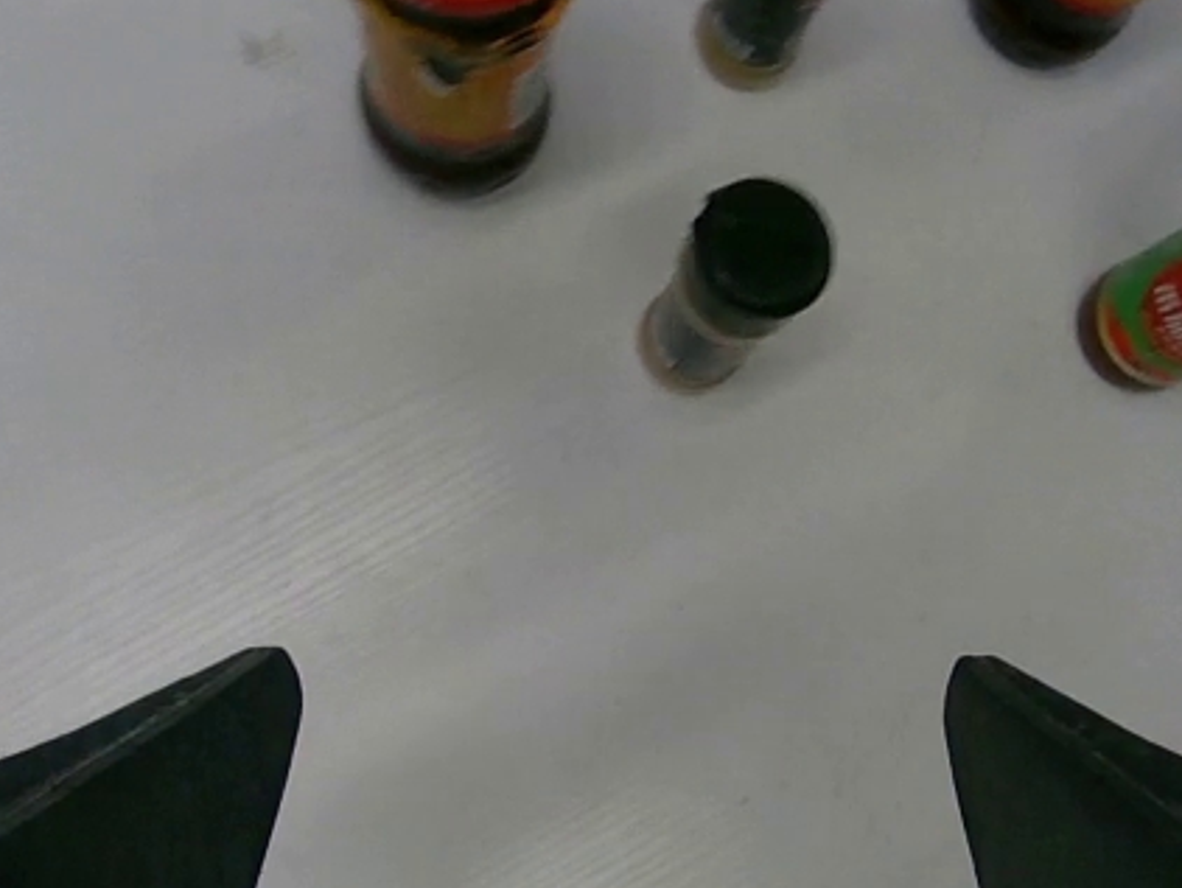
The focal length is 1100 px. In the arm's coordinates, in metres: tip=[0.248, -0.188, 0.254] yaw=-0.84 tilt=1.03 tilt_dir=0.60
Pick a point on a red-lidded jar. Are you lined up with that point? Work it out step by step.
Red-lidded jar: pixel (457, 15)
Spot straight below the gripper: (499, 684)
Error right in the image ≈ -0.023 m
Error up in the image ≈ 0.164 m
Image right, in the arm's axes = (cos(yaw), sin(yaw)) = (cos(-0.84), sin(-0.84)) = (0.667, -0.745)
Image up, in the arm's axes = (-sin(yaw), cos(yaw)) = (0.745, 0.667)
Move = error right * image right + error up * image up = -0.023 * (0.667, -0.745) + 0.164 * (0.745, 0.667) = (0.107, 0.127) m
New position = tip + move = (0.248, -0.188) + (0.107, 0.127) = (0.355, -0.061) m
Length of the move = sqrt(0.107^2 + 0.127^2) = 0.166 m
Lined up (within 0.02 m)? 0.166 >= 0.02, so no
